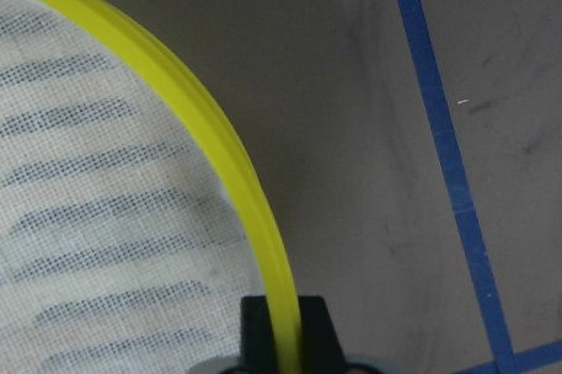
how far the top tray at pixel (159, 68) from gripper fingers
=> The distance from the fingertips to the top tray at pixel (159, 68) is 8.3 centimeters.
